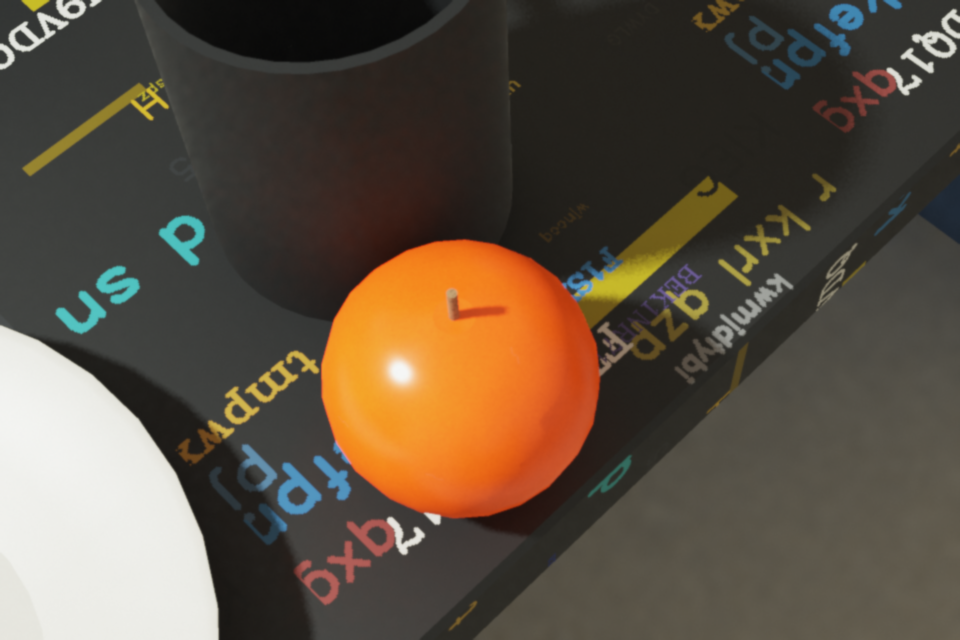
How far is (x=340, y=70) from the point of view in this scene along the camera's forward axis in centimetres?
32.3

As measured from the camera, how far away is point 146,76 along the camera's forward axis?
1.506ft

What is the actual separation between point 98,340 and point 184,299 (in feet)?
0.083

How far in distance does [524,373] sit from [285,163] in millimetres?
72

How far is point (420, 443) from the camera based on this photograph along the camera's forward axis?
343 mm

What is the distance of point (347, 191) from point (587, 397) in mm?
73

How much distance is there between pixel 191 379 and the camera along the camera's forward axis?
0.409 meters

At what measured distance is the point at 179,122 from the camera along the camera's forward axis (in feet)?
1.225

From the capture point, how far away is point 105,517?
375 millimetres

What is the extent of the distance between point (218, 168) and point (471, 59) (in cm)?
6.8

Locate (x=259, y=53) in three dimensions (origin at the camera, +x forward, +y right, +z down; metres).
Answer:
(0.428, -0.061, -0.073)

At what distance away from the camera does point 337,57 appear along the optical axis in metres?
0.445

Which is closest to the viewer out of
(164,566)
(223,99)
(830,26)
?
(223,99)

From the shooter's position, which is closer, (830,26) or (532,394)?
(532,394)

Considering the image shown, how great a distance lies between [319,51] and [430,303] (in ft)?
0.404

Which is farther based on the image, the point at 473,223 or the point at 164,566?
the point at 473,223

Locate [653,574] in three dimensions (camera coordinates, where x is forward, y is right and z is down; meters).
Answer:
(1.135, 0.127, 0.186)

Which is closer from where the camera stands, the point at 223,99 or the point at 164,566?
the point at 223,99

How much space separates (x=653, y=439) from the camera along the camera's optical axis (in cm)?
40.4

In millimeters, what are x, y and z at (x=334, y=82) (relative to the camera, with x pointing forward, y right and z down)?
(326, -31, -50)

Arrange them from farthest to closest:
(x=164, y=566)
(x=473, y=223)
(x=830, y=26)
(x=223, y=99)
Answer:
(x=830, y=26) > (x=473, y=223) > (x=164, y=566) > (x=223, y=99)

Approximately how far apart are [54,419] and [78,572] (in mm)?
39

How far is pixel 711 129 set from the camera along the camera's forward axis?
442mm
